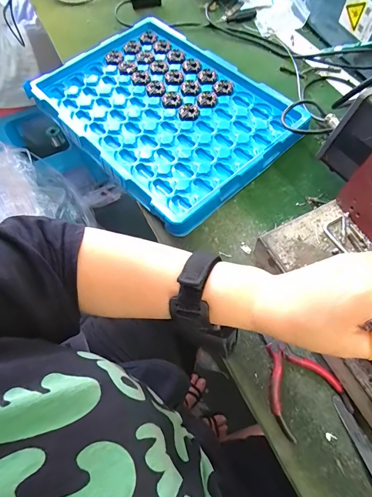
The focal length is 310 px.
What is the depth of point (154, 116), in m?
0.467
